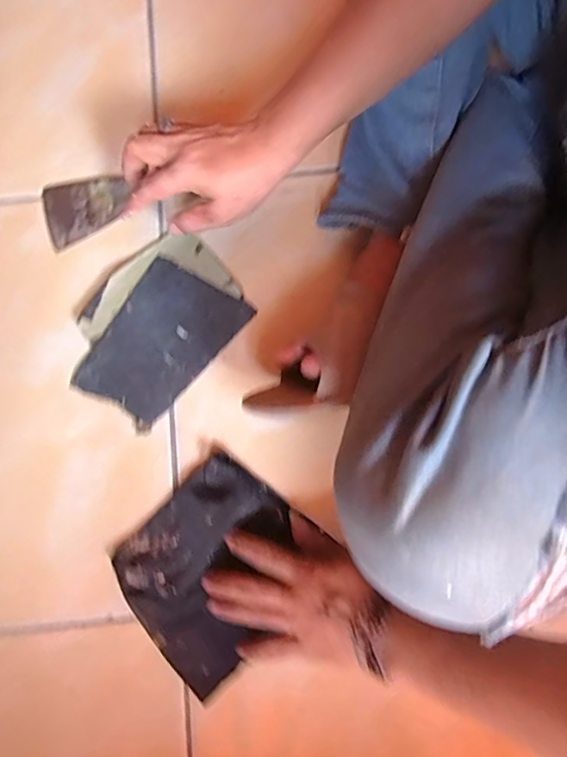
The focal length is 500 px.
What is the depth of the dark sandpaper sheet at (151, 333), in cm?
46.4
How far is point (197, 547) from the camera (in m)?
0.412
